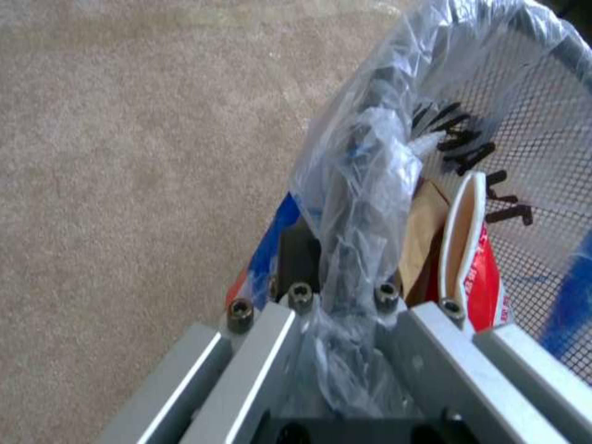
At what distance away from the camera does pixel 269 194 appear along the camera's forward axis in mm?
477

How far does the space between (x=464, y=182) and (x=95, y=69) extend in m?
0.500

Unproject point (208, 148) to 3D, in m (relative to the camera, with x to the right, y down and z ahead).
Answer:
(-0.134, -0.082, 0.465)

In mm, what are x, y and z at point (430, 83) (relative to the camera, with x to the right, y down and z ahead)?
(64, -48, 140)

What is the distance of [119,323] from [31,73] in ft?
0.945

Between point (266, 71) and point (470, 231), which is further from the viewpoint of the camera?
point (266, 71)

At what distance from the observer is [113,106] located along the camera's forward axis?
0.428 metres

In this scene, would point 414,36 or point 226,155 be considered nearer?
point 414,36

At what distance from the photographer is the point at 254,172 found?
1.582 feet

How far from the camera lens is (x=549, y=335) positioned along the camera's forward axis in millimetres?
188

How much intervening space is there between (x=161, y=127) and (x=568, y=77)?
0.451m

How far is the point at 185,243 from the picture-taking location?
1.304ft

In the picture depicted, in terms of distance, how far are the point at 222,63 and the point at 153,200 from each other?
25.0cm

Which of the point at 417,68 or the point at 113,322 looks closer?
the point at 417,68

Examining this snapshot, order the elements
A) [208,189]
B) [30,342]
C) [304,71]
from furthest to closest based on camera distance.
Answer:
1. [304,71]
2. [208,189]
3. [30,342]

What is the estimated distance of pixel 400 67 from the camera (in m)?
0.112

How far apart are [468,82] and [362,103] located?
3.17 inches

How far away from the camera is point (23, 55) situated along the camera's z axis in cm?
40.4

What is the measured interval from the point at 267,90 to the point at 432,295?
1.567ft

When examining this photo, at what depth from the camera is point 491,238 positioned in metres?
0.205

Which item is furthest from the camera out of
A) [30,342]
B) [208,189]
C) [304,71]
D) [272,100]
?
[304,71]

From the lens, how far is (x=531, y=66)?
143 millimetres

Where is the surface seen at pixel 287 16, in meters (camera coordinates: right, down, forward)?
(-0.017, -0.343, 0.678)
